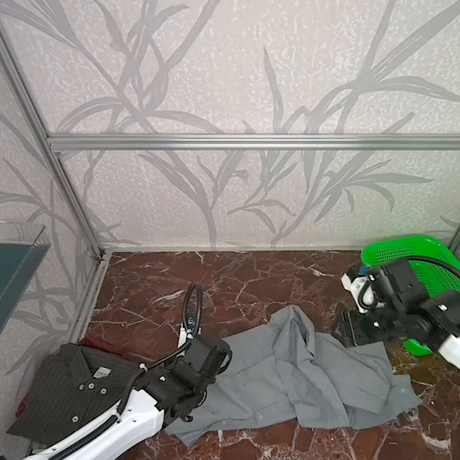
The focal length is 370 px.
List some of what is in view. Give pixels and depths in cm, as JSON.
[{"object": "dark striped folded shirt", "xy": [70, 376], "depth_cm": 88.7}]
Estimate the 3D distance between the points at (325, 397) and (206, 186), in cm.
67.9
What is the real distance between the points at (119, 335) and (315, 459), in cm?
61.1
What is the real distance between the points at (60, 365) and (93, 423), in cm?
48.5
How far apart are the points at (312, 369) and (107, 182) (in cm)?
78.4
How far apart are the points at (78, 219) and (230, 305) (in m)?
0.537
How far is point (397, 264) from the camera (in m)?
0.576
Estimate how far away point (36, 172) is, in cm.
96.0
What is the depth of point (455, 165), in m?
1.060
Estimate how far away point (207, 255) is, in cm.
124.7
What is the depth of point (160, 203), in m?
1.148
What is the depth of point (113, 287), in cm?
115.1
